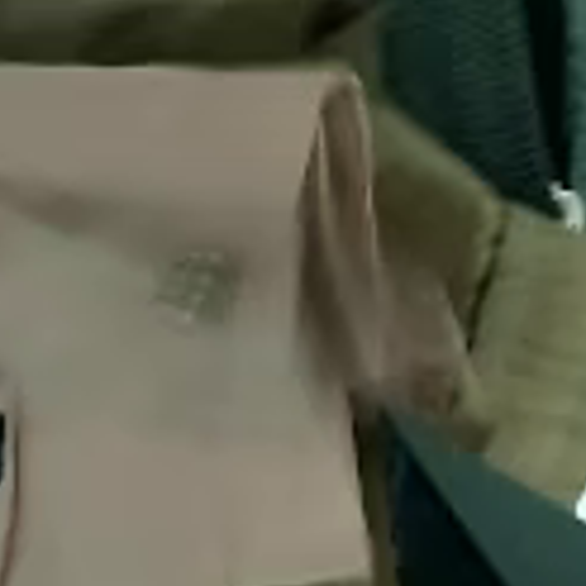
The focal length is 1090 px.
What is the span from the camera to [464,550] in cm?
13.2

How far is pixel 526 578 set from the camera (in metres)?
0.118

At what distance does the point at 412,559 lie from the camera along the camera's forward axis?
153mm

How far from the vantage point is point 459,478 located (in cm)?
14.2

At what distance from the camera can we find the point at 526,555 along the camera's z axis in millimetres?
121

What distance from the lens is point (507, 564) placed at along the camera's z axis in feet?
0.398
